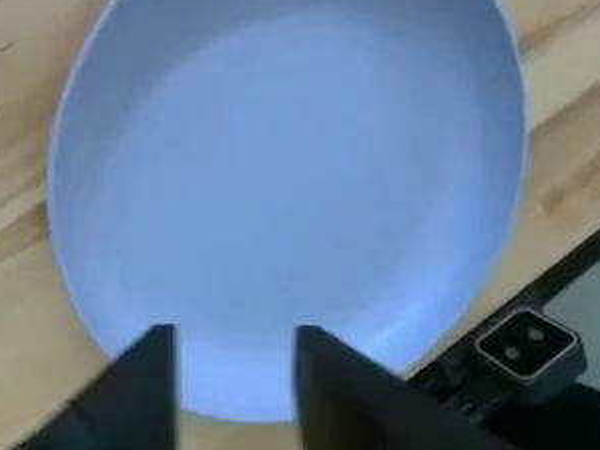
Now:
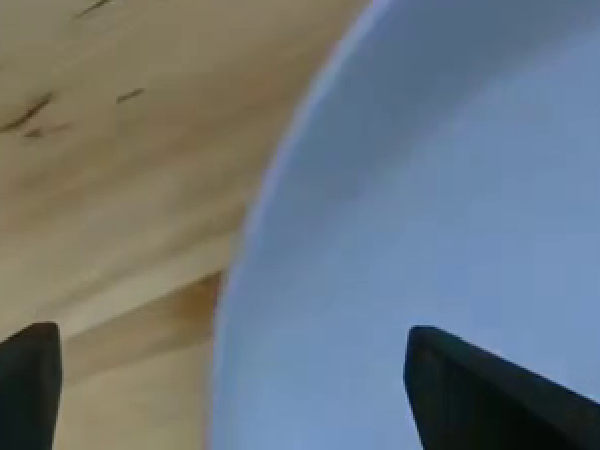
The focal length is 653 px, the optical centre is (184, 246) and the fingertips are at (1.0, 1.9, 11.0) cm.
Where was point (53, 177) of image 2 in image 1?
out of view
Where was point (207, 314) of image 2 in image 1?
[49, 220]
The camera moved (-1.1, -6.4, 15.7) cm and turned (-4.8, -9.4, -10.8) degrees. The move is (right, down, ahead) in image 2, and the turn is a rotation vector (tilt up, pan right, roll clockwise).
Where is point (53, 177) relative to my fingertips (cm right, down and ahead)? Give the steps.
Same point in image 1: out of view, so can't triangulate
Depth by eye ~ 14.3 cm
Right of the camera = (x - centre x) * depth / focal length = (53 - 184) * 14.3 / 653 = -2.9 cm
Down from the camera = (y - centre y) * depth / focal length = (177 - 246) * 14.3 / 653 = -1.5 cm
From the fingertips = (right, down, depth) - fingertips = (-2.9, -1.5, 14.3) - (1.0, 1.9, 11.0) = (-3.9, -3.4, 3.3) cm
Between the fingers? no
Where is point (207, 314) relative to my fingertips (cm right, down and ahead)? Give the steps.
Same point in image 1: (49, 220)
Lens distortion: small
With the camera's turn undone = (49, 220) rotated by (4.8, 9.4, 10.8) degrees = (169, 151)
Disparity in y = 151 - 314 = -163 px
Pixels from centre = 151 - 246 = -95 px
Depth = (focal length * move down - pixels from centre * move ahead) / disparity = (653 * (-6.4) - (-95) * 15.7) / (-163) = (-4179.2 - (-1491.5)) / (-163) = -2687.7 / (-163) = 16.5 cm
Right of the camera = (x - centre x) * depth / focal length = (207 - 184) * 16.5 / 653 = 0.6 cm
Down from the camera = (y - centre y) * depth / focal length = (314 - 246) * 16.5 / 653 = 1.7 cm
From the fingertips = (right, down, depth) - fingertips = (0.6, 1.7, 16.5) - (1.0, 1.9, 11.0) = (-0.4, -0.2, 5.5) cm
Between the fingers? no
